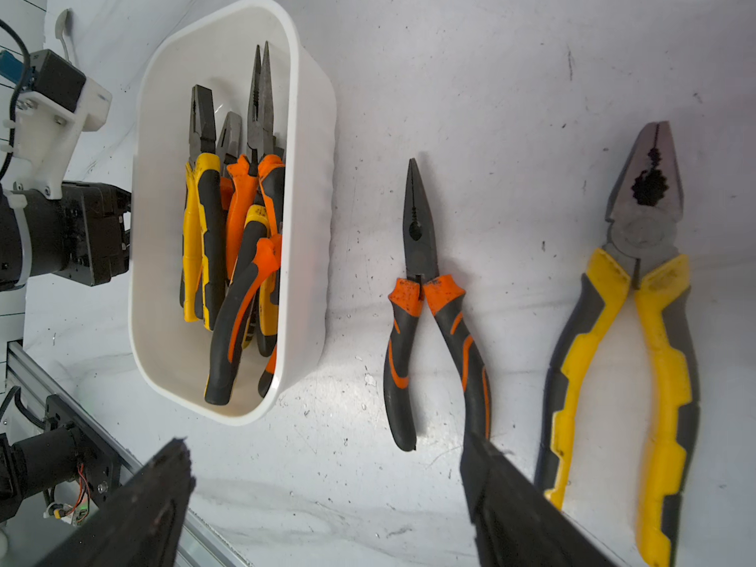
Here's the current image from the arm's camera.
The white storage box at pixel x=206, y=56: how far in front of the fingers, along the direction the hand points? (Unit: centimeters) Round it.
23 centimetres.
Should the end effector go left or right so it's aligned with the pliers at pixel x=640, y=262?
Right.
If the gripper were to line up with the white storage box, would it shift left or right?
Left.
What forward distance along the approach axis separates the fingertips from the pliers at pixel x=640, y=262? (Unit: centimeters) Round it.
7 centimetres.
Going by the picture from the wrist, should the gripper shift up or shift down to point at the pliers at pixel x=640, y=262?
Up.
